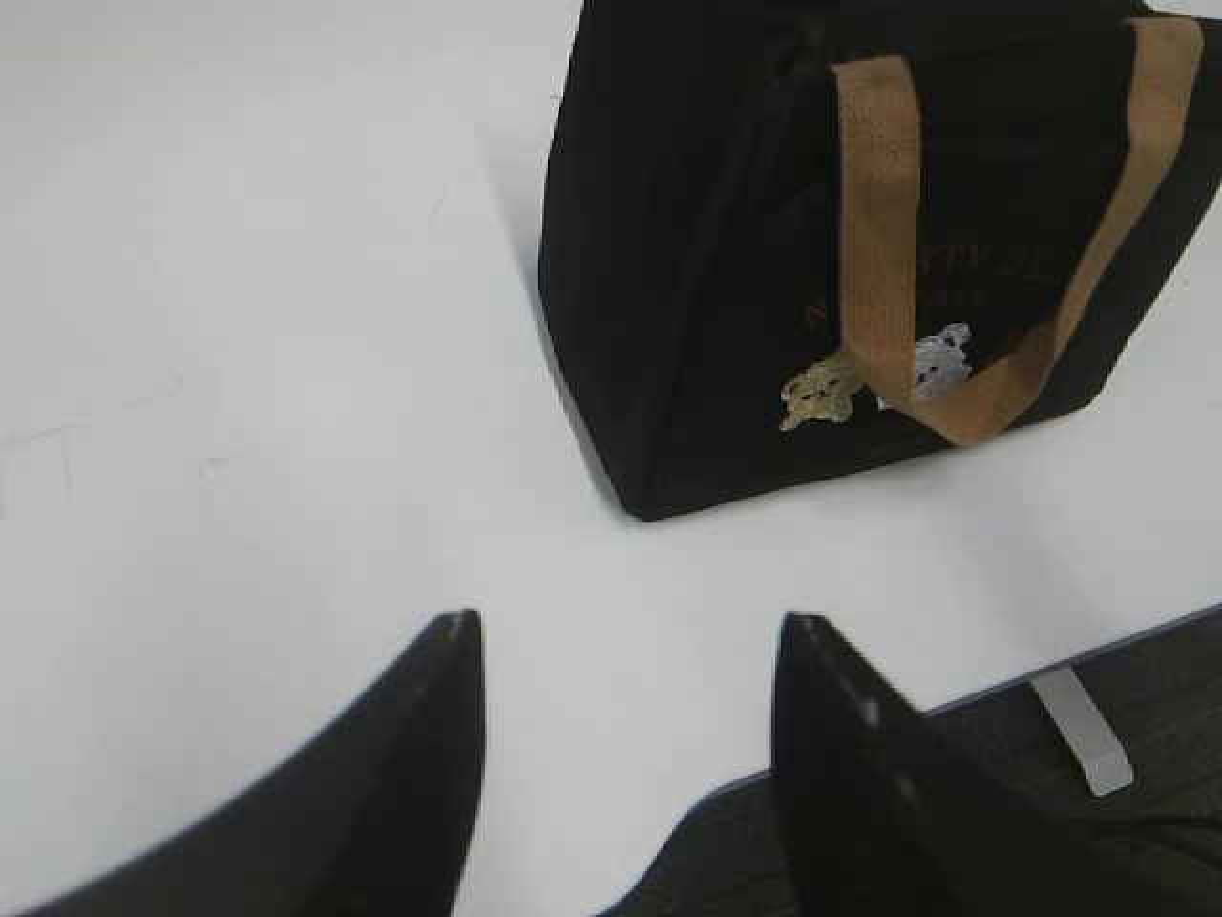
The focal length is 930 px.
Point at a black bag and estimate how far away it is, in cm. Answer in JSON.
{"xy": [726, 287], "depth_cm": 32.0}
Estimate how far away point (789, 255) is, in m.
0.313
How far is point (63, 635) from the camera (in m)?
0.365
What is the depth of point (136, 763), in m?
0.338
